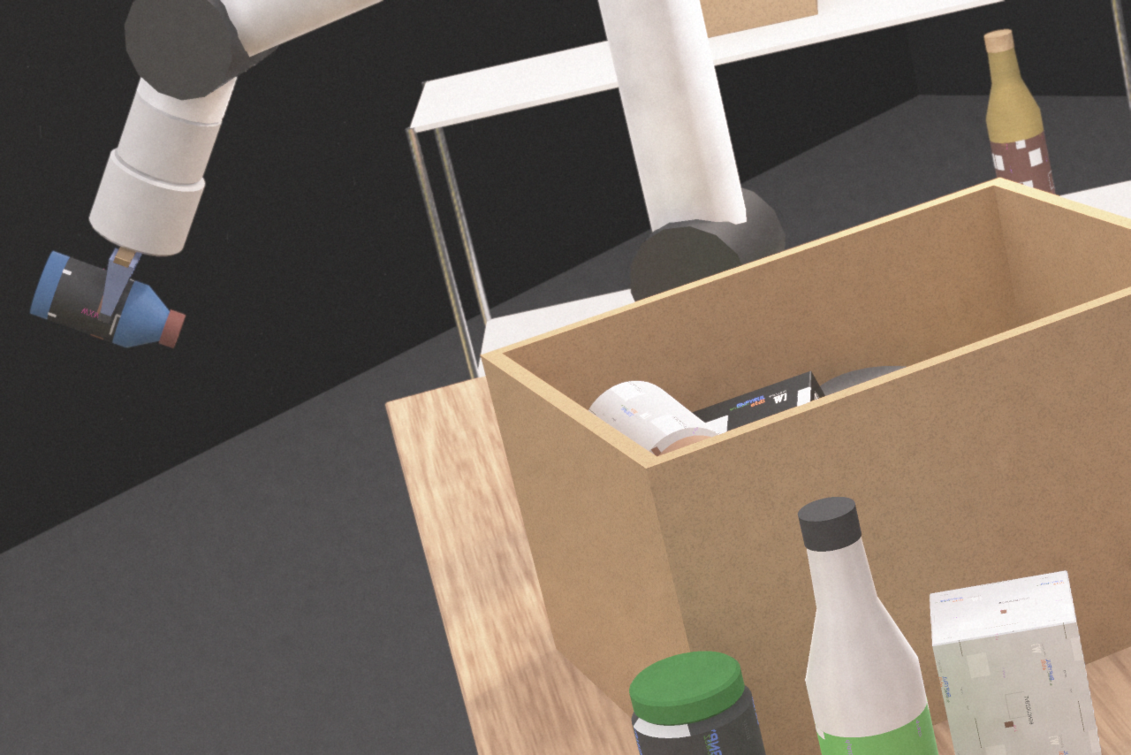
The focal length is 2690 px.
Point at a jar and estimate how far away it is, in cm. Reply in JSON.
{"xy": [694, 707], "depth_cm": 147.0}
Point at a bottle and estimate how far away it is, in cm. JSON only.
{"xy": [858, 647], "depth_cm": 137.8}
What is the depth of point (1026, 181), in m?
2.98
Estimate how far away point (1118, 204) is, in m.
3.05
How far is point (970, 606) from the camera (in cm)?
150.7
